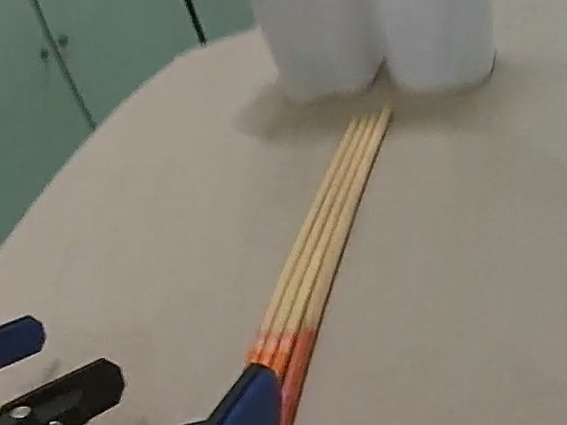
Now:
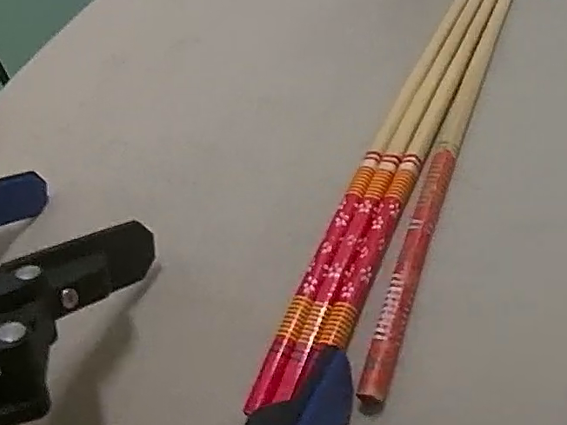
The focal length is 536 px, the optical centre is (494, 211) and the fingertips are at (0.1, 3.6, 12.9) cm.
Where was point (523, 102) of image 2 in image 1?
[377, 270]
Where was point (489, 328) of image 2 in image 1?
out of view
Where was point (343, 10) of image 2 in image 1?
[243, 192]
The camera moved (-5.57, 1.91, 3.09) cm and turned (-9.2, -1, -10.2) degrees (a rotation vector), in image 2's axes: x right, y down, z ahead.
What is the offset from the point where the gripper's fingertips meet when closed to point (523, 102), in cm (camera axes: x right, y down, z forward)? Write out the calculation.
In image 1: (377, 270)
Lens distortion: small
With the camera's turn undone = (377, 270) rotated by (9.2, 1, 10.2) degrees = (386, 163)
Disparity in x = 386 - 523 = -137 px
Pixels from centre = 386 - 494 = -108 px
Depth = (focal length × move right - pixels from centre × move ahead) / disparity = (536 × (-5.57) - (-108) × 3.09) / (-137) = (-2985.52 - (-333.72)) / (-137) = -2651.8 / (-137) = 19.4 cm
Right of the camera = (x - centre x) × depth / focal length = (523 - 494) × 19.4 / 536 = 1.0 cm
Down from the camera = (y - centre y) × depth / focal length = (102 - 211) × 19.4 / 536 = -3.9 cm
From the fingertips = (right, down, depth) - fingertips = (1.0, -3.9, 19.4) - (0.1, 3.6, 12.9) = (0.9, -7.5, 6.5) cm
Is that point where the fingertips would close? no
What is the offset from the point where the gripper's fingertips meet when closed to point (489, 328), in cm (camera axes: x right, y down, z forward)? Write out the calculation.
In image 1: out of view, so can't triangulate
Estimated depth ≈ 13.1 cm
Right of the camera = (x - centre x) × depth / focal length = (489 - 494) × 13.1 / 536 = -0.1 cm
Down from the camera = (y - centre y) × depth / focal length = (328 - 211) × 13.1 / 536 = 2.9 cm
From the fingertips = (right, down, depth) - fingertips = (-0.1, 2.9, 13.1) - (0.1, 3.6, 12.9) = (-0.2, -0.7, 0.2) cm
Is that point where the fingertips would close? yes
